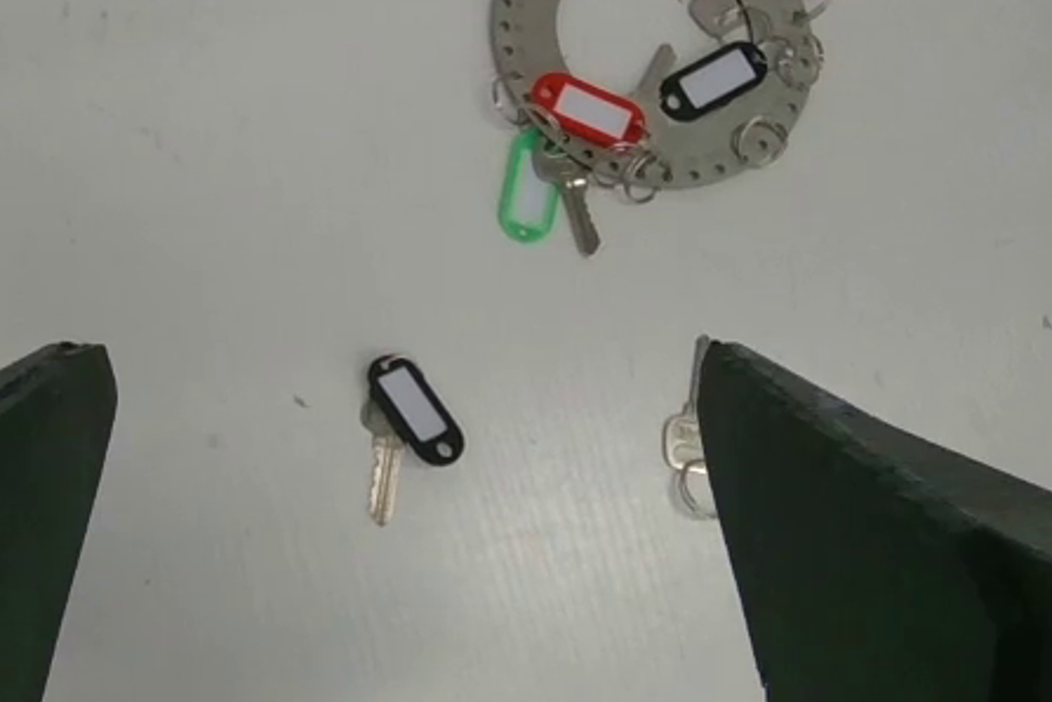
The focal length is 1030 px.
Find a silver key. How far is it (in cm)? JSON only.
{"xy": [391, 448], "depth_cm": 38.6}
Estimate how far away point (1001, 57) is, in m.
0.426
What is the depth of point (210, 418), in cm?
38.9
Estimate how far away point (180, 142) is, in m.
0.416
